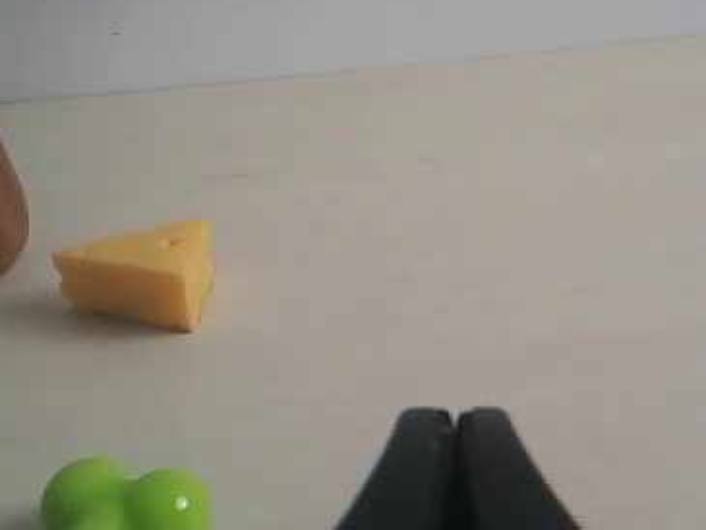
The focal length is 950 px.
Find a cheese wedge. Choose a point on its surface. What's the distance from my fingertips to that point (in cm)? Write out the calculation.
Where the fingertips would meet: pixel (458, 481), depth ≈ 12.0 cm
Cheese wedge: pixel (149, 275), depth ≈ 42.4 cm
Ahead = object depth - fingertip depth = 42.4 - 12.0 = 30.4 cm
Right of the fingertips ≈ -13.3 cm
Down from the fingertips ≈ -0.6 cm
Distance = sqrt(ahead^2 + right^2 + down^2) = sqrt(30.4^2 + (-13.3)^2 + (-0.6)^2) = 33.2 cm
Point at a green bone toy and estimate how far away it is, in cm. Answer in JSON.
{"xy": [111, 523], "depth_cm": 31.0}
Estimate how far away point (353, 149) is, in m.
0.578
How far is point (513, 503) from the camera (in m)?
0.092
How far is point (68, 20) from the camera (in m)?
0.634
